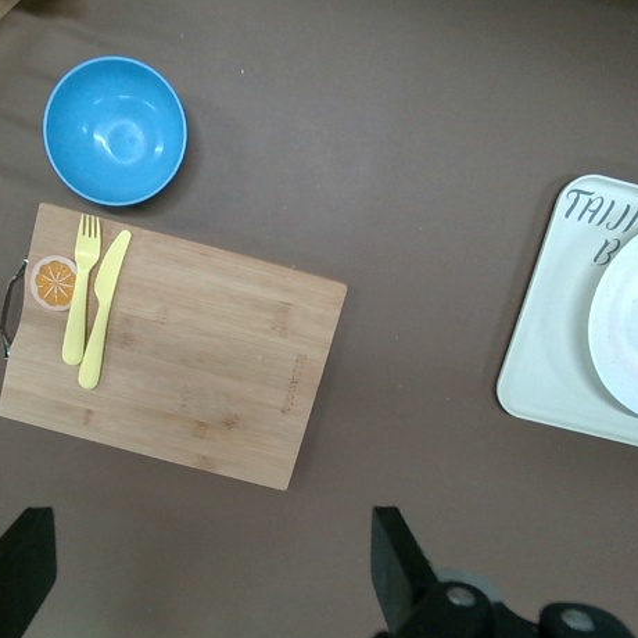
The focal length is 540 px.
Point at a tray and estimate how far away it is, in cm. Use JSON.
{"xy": [547, 384], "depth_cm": 58.0}
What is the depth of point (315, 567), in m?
0.62
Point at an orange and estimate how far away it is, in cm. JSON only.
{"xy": [54, 273], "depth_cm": 55.7}
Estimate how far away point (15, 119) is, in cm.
54.9
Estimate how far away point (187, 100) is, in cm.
54.4
